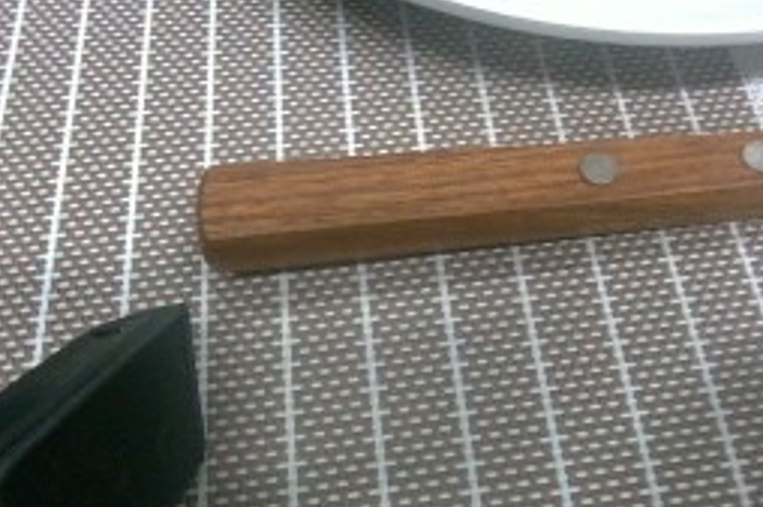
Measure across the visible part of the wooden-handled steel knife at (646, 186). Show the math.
True span ≈ 1.5 cm
Endpoints: (643, 136), (649, 229)
Span in pixels = sqrt((649 - 643)^2 + (229 - 136)^2) = 93 px
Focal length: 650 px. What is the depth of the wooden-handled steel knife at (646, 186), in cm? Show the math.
Depth = focal length * true span / span in pixels = 650 * 1.5 / 93 = 10.5 cm
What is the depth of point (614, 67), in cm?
12.9
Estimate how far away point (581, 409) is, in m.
0.100
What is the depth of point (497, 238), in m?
0.105
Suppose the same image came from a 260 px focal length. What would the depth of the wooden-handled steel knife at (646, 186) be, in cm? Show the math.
Depth = focal length * true span / span in pixels = 260 * 1.5 / 93 = 4.2 cm
